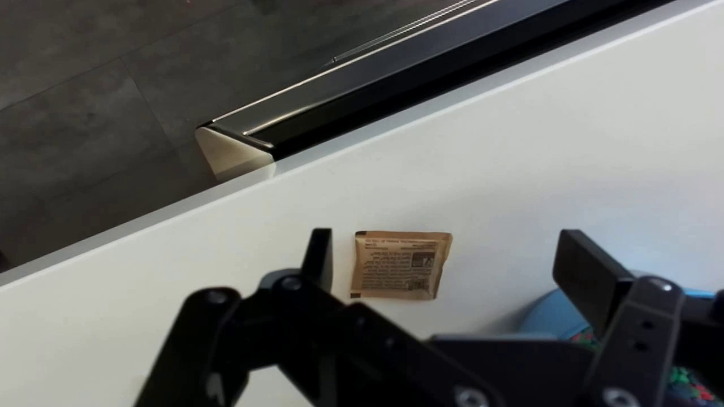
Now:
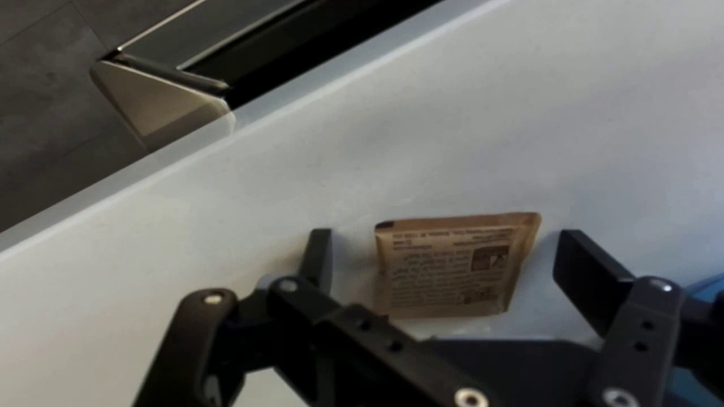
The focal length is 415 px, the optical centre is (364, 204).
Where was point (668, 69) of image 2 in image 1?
[517, 158]
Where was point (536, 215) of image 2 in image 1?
[450, 234]
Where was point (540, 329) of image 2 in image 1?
[458, 313]
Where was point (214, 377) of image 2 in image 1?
on the gripper
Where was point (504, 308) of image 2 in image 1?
[434, 295]
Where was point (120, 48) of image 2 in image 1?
[214, 120]
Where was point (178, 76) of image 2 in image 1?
[244, 138]
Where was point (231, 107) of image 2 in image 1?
[274, 159]
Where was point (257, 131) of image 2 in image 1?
[294, 174]
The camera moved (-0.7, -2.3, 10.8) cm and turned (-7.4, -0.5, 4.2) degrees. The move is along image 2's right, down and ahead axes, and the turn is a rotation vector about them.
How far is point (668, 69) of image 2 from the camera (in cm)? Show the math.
In image 1: (517, 158)
Lens distortion: small
With the camera's turn undone = (517, 158) rotated by (7.4, 0.5, -4.2) degrees = (519, 91)
Disparity in x = 519 - 668 = -149 px
Pixels from centre = 519 - 364 = 155 px
Depth = (focal length * move right - pixels from centre * move ahead) / disparity = (415 * (-0.7) - 155 * 10.8) / (-149) = (-290.5 - 1674) / (-149) = -1964.5 / (-149) = 13.2 cm
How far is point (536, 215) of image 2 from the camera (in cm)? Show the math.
In image 1: (450, 234)
Lens distortion: small
With the camera's turn undone = (450, 234) rotated by (7.4, 0.5, -4.2) degrees = (454, 174)
Disparity in x = 454 - 536 = -82 px
Pixels from centre = 454 - 364 = 90 px
Depth = (focal length * move right - pixels from centre * move ahead) / disparity = (415 * (-0.7) - 90 * 10.8) / (-82) = (-290.5 - 972) / (-82) = -1262.5 / (-82) = 15.4 cm
